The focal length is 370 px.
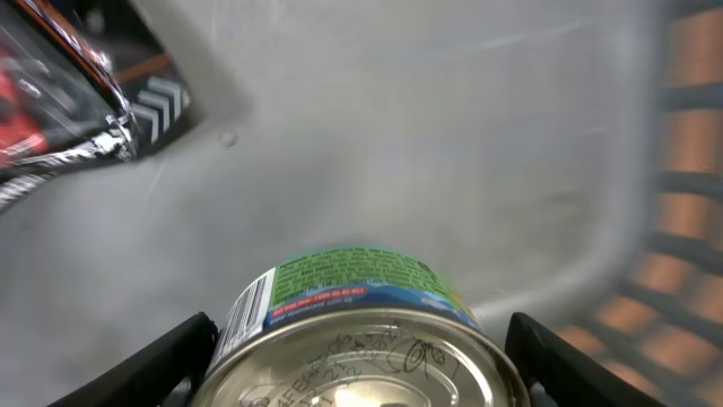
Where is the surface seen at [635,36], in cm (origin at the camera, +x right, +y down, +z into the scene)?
(11.9, -7.3, 15.7)

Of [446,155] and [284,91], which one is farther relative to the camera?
[446,155]

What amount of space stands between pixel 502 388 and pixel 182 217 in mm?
124

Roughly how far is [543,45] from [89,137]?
0.18 m

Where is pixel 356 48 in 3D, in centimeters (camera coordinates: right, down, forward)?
(-0.2, -6.0, 14.1)

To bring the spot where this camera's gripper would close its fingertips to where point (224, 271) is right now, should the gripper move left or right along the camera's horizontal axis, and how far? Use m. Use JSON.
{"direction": "left", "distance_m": 0.056}

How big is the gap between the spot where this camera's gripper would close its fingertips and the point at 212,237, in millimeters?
81

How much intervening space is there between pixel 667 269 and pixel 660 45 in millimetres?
97

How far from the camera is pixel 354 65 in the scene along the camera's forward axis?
143mm

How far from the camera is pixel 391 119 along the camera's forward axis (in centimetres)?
15.3

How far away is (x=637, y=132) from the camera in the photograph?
0.17m

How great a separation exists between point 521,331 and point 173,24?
14.4cm

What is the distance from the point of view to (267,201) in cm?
14.8

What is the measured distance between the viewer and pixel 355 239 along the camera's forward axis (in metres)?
0.16

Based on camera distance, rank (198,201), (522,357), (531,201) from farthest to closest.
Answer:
1. (531,201)
2. (198,201)
3. (522,357)

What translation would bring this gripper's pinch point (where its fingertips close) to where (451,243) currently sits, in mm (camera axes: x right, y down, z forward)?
(42, -16, 72)

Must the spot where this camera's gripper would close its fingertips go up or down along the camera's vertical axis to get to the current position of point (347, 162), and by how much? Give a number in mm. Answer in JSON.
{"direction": "up", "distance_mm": 51}

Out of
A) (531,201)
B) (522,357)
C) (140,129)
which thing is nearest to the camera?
(522,357)

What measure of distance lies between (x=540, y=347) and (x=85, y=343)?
0.17m

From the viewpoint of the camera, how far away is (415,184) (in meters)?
0.16

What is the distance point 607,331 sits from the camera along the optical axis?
0.537 ft

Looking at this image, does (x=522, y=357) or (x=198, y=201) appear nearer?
(x=522, y=357)

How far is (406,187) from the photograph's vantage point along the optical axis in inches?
6.26

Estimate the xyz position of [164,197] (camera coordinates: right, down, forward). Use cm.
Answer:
(-7.6, -0.3, 14.0)

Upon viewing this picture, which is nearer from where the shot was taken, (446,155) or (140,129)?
(140,129)

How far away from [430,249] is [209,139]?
10.4 cm

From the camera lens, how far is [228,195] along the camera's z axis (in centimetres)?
14.5
